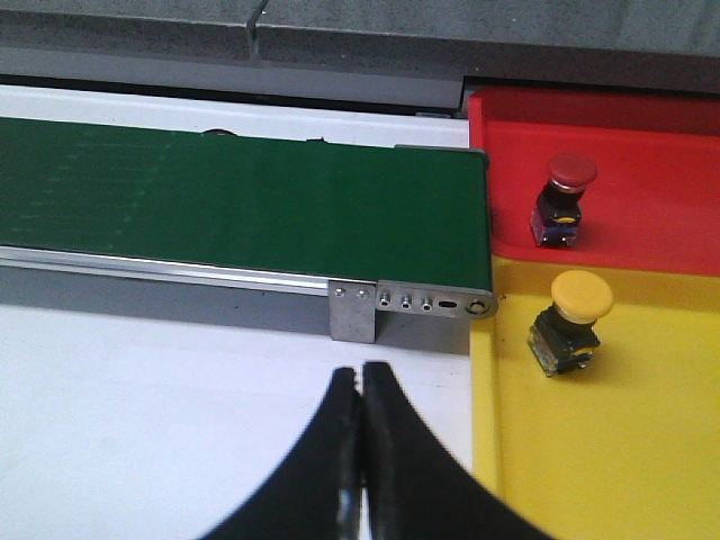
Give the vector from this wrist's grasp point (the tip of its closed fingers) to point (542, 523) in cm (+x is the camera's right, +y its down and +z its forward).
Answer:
(10.7, 12.6, 21.4)

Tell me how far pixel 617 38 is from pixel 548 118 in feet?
0.319

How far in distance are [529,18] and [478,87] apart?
0.082 metres

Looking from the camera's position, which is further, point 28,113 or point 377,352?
point 28,113

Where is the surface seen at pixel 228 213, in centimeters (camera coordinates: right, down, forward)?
(-9.5, -3.3, 41.4)

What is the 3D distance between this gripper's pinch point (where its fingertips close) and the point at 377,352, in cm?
29.9

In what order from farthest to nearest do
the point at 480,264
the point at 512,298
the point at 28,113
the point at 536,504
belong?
the point at 28,113
the point at 512,298
the point at 480,264
the point at 536,504

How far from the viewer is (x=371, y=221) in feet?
1.337

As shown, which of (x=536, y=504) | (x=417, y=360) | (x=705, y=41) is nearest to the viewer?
(x=536, y=504)

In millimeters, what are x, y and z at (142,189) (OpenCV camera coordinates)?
(-166, -52, 432)

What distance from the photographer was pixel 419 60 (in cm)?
56.6

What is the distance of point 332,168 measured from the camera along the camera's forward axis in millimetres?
449

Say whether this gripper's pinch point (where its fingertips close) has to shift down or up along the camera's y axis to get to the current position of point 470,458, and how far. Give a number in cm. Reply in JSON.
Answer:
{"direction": "down", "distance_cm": 9.7}

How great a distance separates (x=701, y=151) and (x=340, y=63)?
15.05 inches

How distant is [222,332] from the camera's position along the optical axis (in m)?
0.426

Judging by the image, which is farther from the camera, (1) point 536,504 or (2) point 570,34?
(2) point 570,34

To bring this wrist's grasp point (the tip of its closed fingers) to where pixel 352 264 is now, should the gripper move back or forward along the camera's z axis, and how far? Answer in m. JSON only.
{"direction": "forward", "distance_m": 0.262}

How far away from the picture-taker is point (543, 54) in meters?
0.542

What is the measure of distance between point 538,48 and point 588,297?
0.974ft

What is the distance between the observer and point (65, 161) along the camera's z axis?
0.454 m

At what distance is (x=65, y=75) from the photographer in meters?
0.652

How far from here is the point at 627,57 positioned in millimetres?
532

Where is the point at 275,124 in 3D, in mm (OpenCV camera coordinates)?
(-90, -146, 613)

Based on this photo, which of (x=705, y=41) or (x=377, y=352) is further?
(x=705, y=41)

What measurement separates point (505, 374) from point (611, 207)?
0.218 metres

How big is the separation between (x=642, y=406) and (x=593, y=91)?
34.3cm

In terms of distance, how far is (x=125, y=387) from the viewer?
15.51 inches
